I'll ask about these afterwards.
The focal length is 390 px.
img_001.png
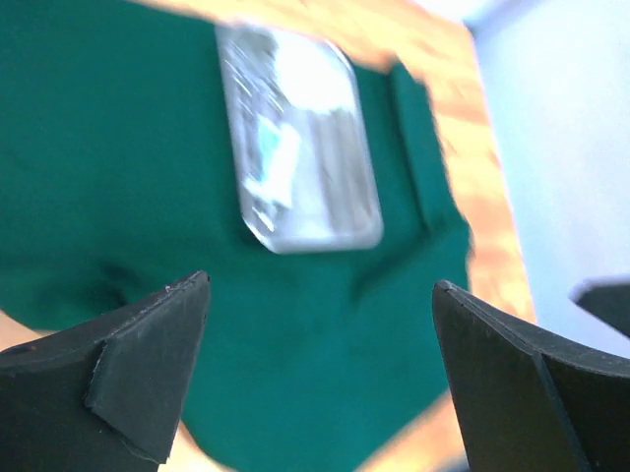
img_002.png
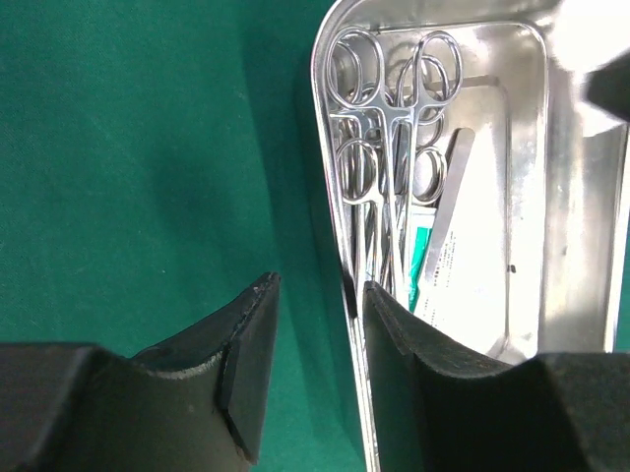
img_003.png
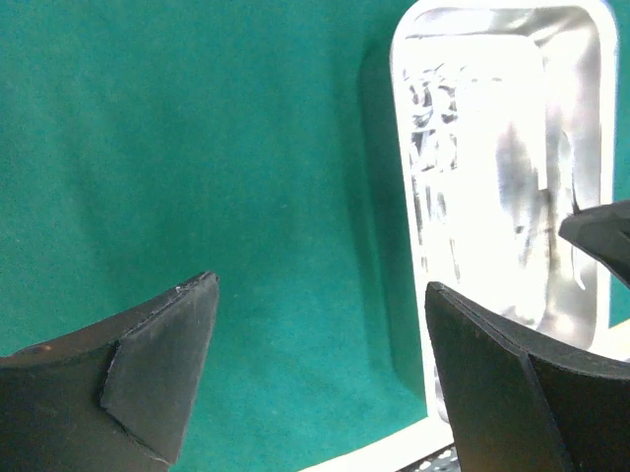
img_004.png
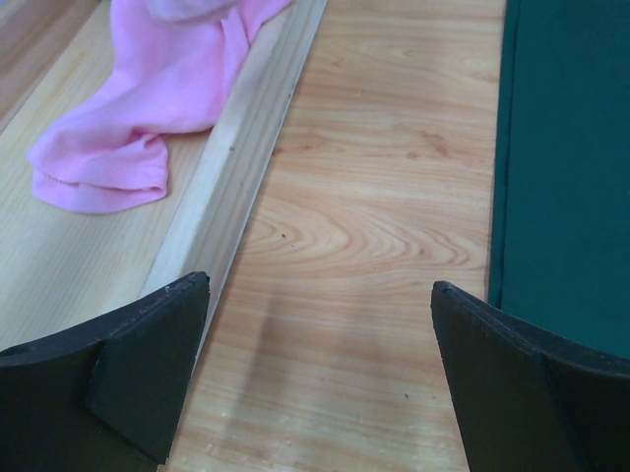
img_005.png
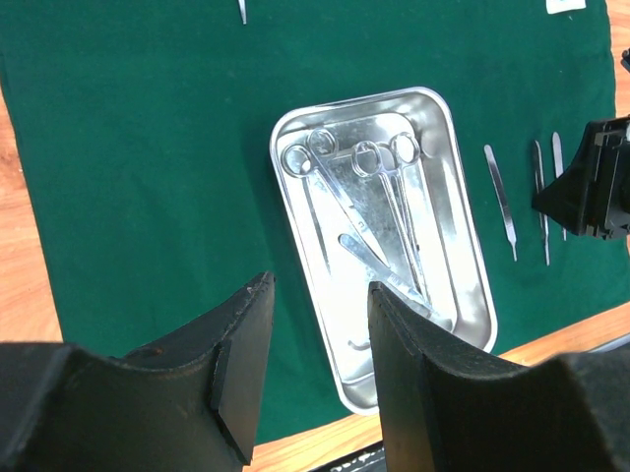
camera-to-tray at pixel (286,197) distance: 27.8 centimeters
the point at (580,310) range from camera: 44.5 centimeters
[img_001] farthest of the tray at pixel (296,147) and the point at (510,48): the point at (510,48)
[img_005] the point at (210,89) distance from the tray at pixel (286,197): 10.4 centimeters
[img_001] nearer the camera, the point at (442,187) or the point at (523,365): the point at (523,365)
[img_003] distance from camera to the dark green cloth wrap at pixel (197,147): 18.1 centimeters
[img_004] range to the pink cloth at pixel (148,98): 25.7 centimeters
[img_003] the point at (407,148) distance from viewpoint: 18.3 centimeters
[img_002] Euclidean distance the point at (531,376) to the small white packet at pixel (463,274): 19.3 centimeters
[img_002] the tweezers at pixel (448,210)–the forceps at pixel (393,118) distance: 6.0 centimeters
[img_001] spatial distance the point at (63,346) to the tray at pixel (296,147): 38.8 centimeters
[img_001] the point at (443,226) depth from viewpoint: 55.5 centimeters
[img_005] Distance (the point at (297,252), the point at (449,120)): 16.9 centimeters
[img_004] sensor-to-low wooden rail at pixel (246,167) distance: 23.2 centimeters
